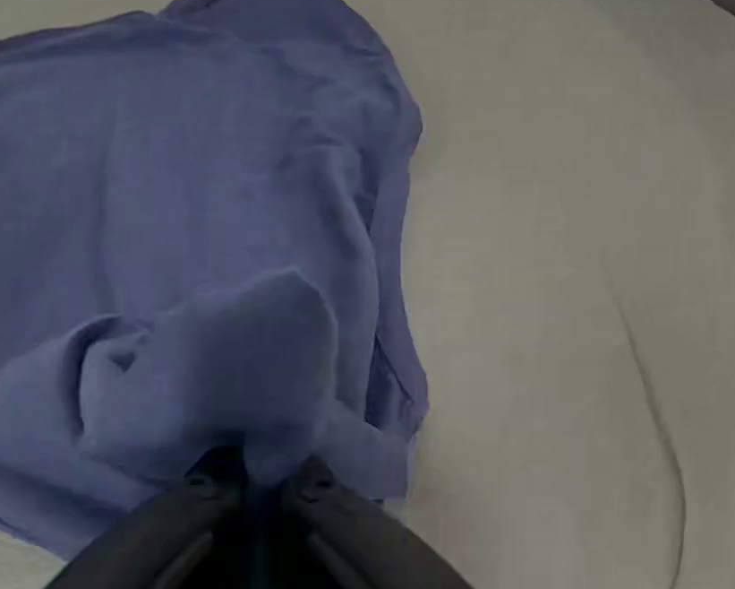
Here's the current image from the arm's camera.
Q: the depth at the spot at x=204, y=34 (inches)? A rough figure will do. Tell me briefly.
A: Roughly 15 inches from the viewpoint.
Q: Is the spot at x=636, y=121 at a shallower depth than the spot at x=633, y=36?
A: yes
Q: Checking: how far is the spot at x=621, y=562 from the spot at x=633, y=36 (inches)? A rough figure will do. Tell me briefly.
A: It comes to 23 inches.
Q: I'd like the distance from the camera to the spot at x=44, y=12. [inches] A rough figure will do. Tell me briefly.
A: Around 18 inches.
